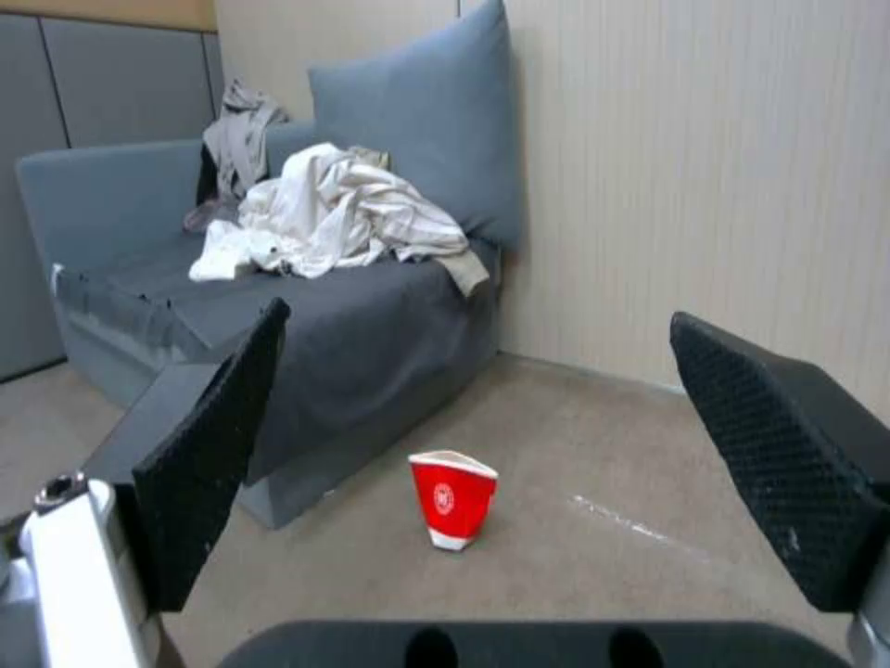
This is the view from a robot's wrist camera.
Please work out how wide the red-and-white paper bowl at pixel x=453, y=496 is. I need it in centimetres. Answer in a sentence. The red-and-white paper bowl at pixel x=453, y=496 is approximately 13.0 cm in width.
